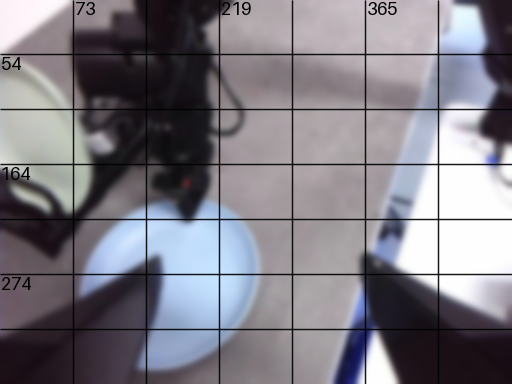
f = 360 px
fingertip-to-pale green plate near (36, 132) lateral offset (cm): 28 left
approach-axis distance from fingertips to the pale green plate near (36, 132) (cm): 34
